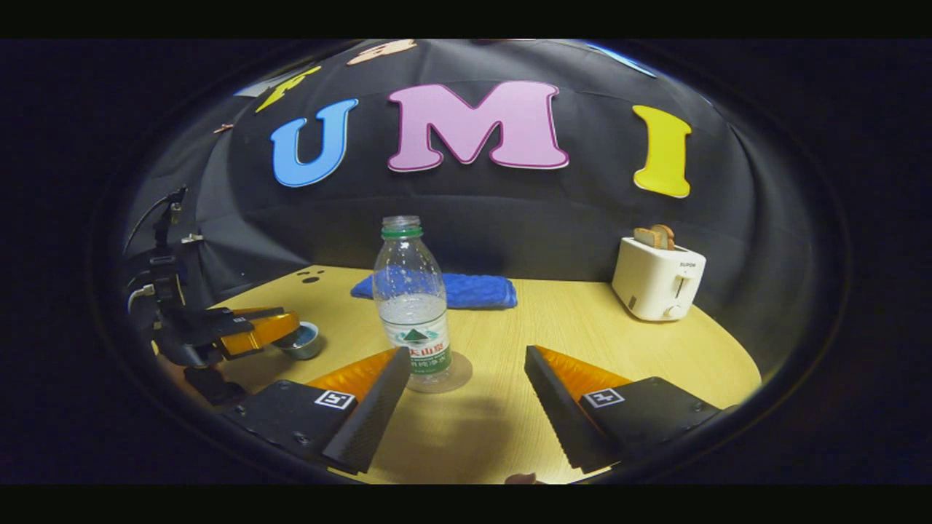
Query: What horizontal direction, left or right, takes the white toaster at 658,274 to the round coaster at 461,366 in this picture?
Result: Left.
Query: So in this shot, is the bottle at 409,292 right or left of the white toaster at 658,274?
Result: Left.
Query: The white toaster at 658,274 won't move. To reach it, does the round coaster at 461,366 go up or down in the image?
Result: Up.
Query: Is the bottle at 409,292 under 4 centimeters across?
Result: Nope.
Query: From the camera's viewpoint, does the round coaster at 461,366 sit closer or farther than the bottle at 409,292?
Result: Farther.
